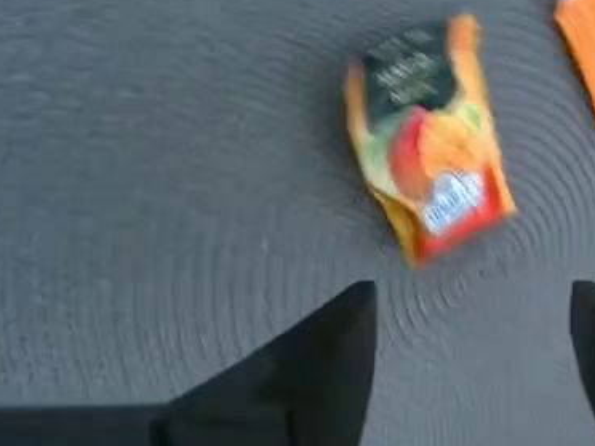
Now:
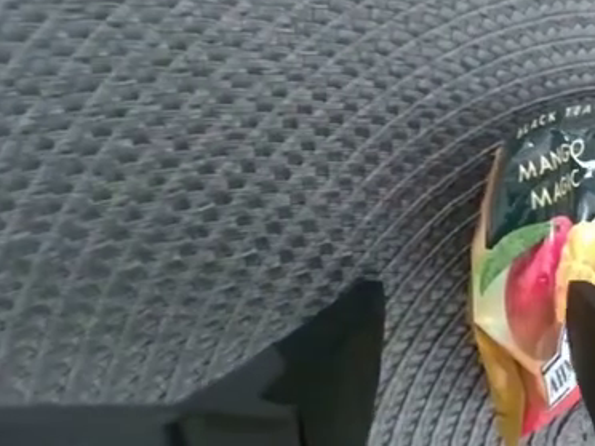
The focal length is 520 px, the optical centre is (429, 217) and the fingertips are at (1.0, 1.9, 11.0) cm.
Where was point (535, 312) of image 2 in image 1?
[413, 175]
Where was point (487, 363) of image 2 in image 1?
[388, 213]
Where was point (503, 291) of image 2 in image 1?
[386, 163]
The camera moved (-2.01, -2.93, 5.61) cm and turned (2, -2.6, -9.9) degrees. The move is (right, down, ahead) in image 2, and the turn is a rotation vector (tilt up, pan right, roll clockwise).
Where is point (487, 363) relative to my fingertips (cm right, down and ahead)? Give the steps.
Match in image 1: (388, 213)
Lens distortion: small
Corrected for the turn = (388, 213) rotated by (-2, 2.6, 9.9) degrees = (411, 226)
Parallax in y = 226 − 363 = -137 px
Pixels from centre = 226 − 217 = 9 px
Depth = (focal length × move down − pixels from centre × move ahead) / parallax = (520 × (-2.93) − 9 × 5.61) / (-137) = (-1523.6 − 50.49) / (-137) = -1574.09 / (-137) = 11.5 cm
Right of the camera = (x − centre x) × depth / focal length = (487 − 429) × 11.5 / 520 = 1.3 cm
Down from the camera = (y − centre y) × depth / focal length = (363 − 217) × 11.5 / 520 = 3.2 cm
Offset = (right, down, depth) − fingertips = (1.3, 3.2, 11.5) − (1.0, 1.9, 11.0) = (0.3, 1.3, 0.5) cm
Between the fingers? maybe
